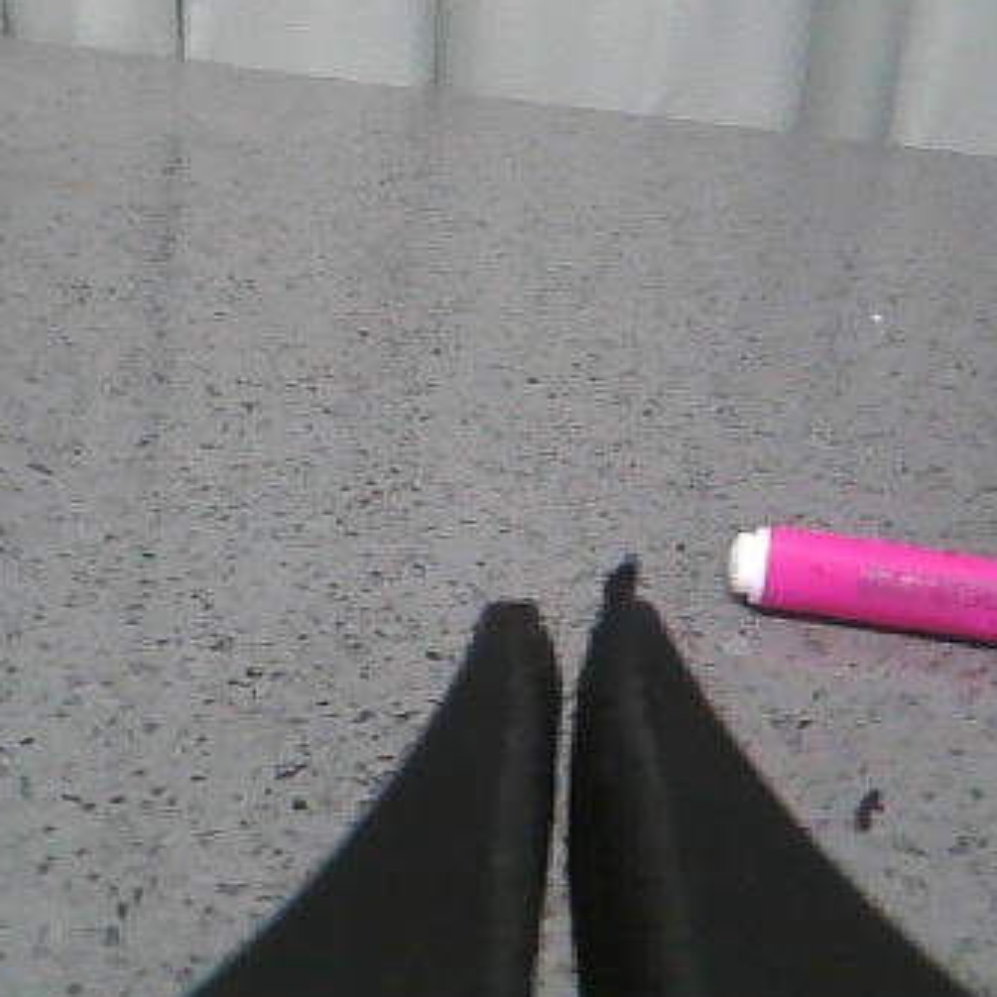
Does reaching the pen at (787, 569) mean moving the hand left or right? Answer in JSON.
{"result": "right"}

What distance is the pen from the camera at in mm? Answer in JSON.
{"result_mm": 286}

